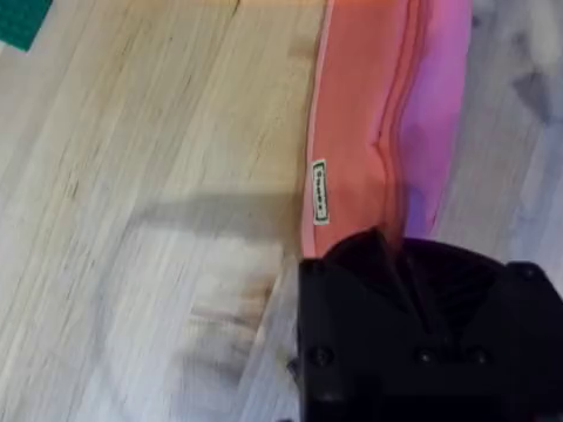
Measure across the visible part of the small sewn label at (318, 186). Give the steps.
Physical span ~ 3.7 cm
Edge pixels: (317, 160), (321, 224)
Span in the image = sqrt((321 - 317)**2 + (224 - 160)**2) = 64 px
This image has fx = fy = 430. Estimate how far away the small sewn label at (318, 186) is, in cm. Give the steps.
Depth = focal length * physical span / span in the image = 430 * 3.7 / 64 = 24.9 cm
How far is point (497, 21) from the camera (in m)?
0.30
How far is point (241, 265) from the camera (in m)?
0.28
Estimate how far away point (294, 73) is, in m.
0.29
